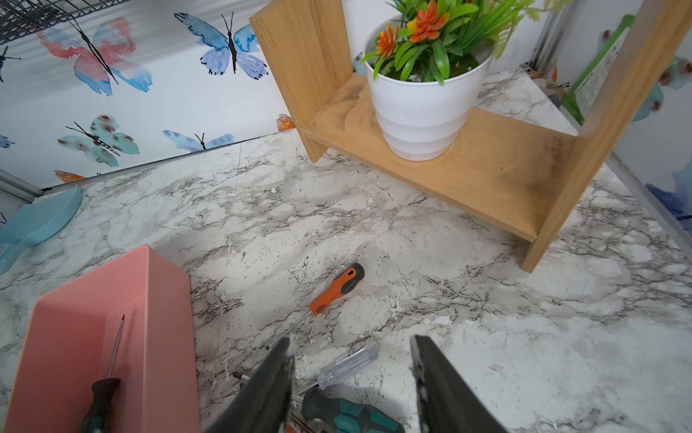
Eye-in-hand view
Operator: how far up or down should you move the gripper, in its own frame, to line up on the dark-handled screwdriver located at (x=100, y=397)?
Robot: down: 230 mm
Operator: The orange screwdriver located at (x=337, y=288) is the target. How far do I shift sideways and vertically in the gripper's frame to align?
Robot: left: 14 mm and down: 129 mm
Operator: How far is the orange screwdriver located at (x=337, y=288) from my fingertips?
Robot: 218 mm
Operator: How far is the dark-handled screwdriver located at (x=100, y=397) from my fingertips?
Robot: 395 mm
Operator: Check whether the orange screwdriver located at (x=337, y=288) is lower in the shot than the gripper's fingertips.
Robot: no
